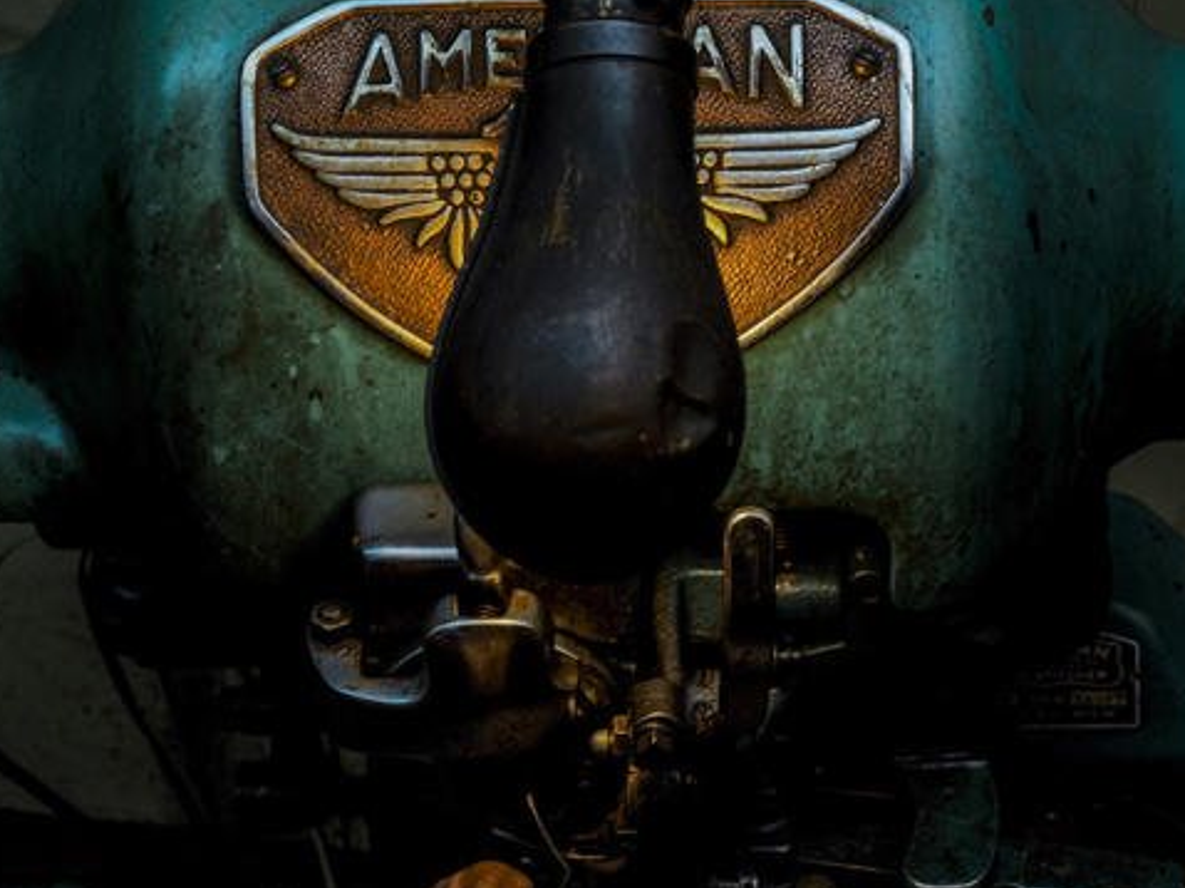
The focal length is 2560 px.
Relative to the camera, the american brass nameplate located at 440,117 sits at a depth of 806 mm.
